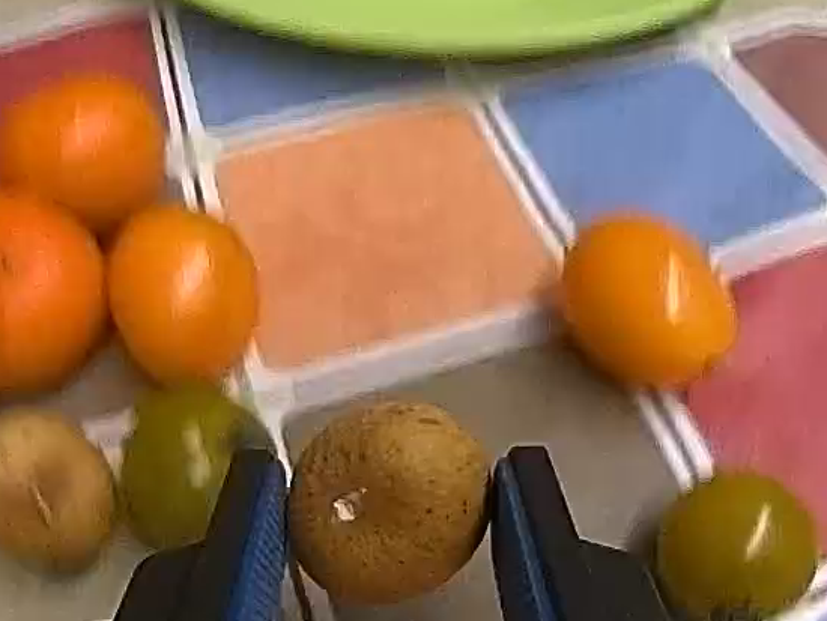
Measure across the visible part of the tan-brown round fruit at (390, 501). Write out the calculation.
Physical span ≈ 2.8 cm
Edge pixels: (390, 397), (390, 605)
Span in pixels = 605 − 397 = 208 px
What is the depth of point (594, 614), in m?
0.082
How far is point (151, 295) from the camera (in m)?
0.168
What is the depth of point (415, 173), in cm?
22.2
